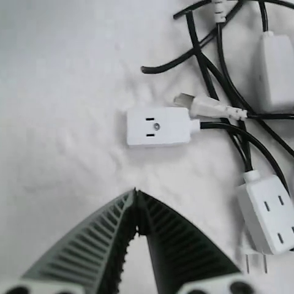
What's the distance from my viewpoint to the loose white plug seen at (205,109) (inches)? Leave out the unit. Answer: 7.9
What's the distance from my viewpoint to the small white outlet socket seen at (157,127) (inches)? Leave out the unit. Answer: 8.3
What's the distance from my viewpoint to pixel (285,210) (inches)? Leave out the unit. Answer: 7.1
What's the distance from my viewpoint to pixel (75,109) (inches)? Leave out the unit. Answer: 9.9
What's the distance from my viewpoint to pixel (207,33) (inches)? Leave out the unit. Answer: 8.8
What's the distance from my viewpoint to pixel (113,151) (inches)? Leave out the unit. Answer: 9.4
